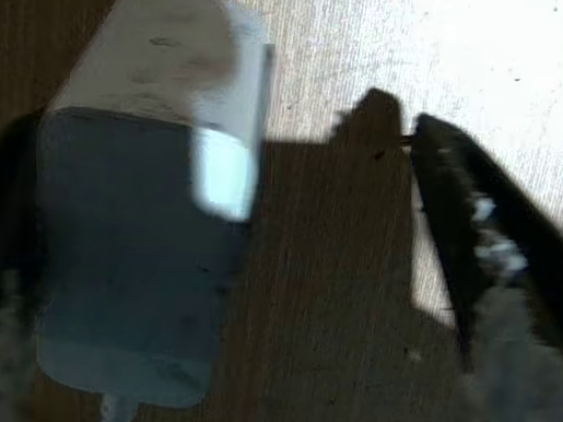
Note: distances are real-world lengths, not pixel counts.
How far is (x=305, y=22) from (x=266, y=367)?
0.263ft

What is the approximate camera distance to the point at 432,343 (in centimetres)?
16.9

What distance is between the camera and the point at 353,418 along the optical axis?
0.176 meters

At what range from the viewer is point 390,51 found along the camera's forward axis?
0.485 ft

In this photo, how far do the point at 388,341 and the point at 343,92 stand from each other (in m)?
0.058

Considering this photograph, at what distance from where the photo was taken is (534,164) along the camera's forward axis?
15.7 centimetres

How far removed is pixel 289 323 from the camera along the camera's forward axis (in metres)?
0.167

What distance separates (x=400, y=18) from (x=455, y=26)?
0.011 meters

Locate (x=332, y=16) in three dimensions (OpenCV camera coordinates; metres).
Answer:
(0.010, -0.039, 0.144)

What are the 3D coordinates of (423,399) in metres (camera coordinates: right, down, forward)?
(0.032, 0.043, 0.174)

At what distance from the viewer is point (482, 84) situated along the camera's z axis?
0.498ft

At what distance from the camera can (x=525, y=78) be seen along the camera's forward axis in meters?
0.152

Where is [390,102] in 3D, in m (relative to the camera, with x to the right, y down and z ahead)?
(0.022, -0.023, 0.151)

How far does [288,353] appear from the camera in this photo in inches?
6.69

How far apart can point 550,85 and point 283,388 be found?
8.9 centimetres

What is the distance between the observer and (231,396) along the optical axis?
6.81 inches
